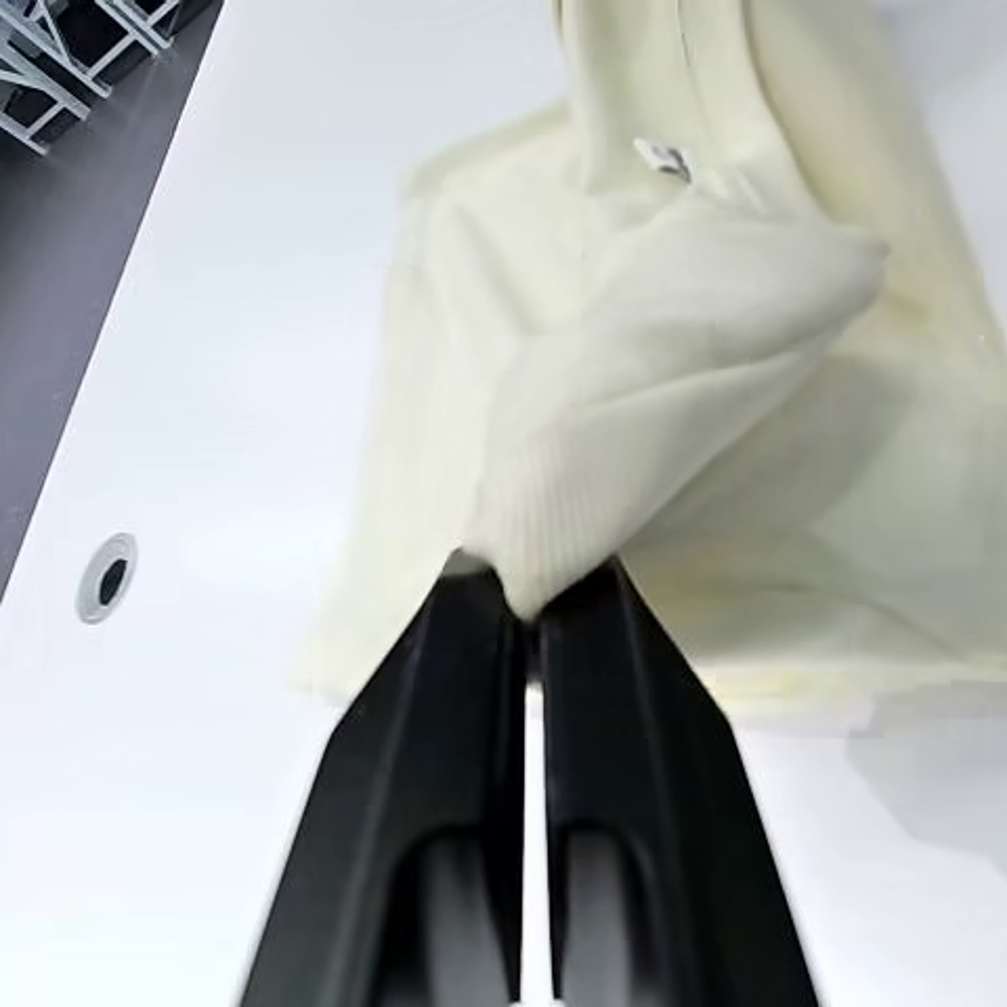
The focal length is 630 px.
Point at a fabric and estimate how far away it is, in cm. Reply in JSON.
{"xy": [695, 345], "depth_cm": 9.2}
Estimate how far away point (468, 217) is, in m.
0.302
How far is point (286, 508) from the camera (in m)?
0.326
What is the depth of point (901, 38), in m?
0.241
